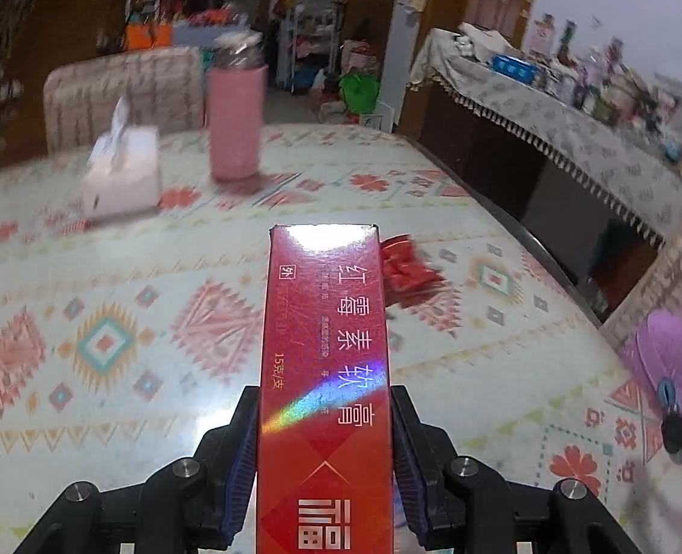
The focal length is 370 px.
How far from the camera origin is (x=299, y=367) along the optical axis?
4.15 inches

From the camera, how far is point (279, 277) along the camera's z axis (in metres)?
0.123

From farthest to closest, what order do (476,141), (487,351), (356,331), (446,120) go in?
(446,120), (476,141), (487,351), (356,331)

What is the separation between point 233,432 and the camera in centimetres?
8.5

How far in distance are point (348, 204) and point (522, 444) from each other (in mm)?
322

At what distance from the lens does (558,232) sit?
5.350 feet

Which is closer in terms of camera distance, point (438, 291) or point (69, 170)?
point (438, 291)

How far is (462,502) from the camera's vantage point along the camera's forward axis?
6.4 cm

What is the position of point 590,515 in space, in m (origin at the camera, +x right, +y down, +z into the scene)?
(0.051, 0.047, 0.051)

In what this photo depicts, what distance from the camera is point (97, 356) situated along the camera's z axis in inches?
9.16

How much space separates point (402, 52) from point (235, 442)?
10.194 feet

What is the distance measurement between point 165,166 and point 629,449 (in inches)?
24.99

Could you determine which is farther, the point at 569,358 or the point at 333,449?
the point at 569,358

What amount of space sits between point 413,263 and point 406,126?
263.6cm

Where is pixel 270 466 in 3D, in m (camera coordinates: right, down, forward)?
(-0.019, 0.050, 0.089)

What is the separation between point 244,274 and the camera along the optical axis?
1.058 ft

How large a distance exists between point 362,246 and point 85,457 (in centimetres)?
21.5

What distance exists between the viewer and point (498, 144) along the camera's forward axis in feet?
4.702

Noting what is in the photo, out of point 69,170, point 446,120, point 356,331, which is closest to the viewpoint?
point 356,331

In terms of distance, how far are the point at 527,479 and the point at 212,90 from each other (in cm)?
48.1

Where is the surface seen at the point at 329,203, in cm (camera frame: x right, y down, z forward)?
(-1.3, -8.7, 43.5)

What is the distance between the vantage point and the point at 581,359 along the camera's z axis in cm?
30.1
